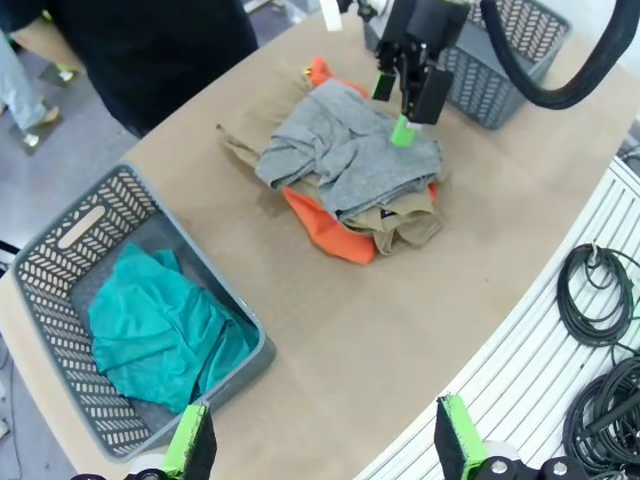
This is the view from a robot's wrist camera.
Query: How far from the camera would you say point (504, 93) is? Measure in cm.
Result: 50.7 centimetres.
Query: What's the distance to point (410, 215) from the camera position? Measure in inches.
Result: 18.6 inches.
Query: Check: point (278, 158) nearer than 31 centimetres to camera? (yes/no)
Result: No.
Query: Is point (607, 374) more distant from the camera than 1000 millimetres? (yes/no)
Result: No.
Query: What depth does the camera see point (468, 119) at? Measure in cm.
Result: 60.7 centimetres.
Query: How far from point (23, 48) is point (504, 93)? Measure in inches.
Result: 123.8 inches.
